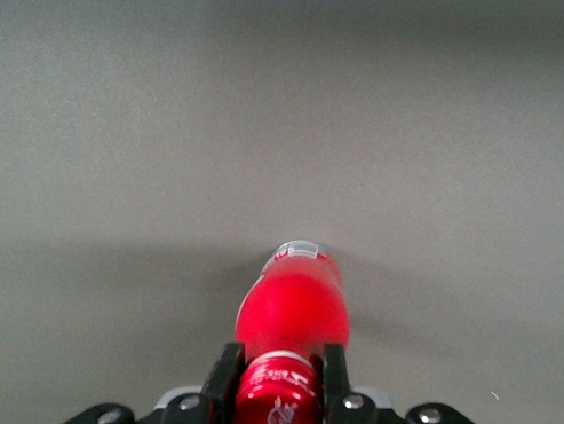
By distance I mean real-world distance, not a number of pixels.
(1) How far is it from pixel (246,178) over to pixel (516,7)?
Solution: around 20.7 cm
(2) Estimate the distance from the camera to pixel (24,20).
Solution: around 29.9 cm
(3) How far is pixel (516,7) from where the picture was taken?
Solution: around 27.5 cm
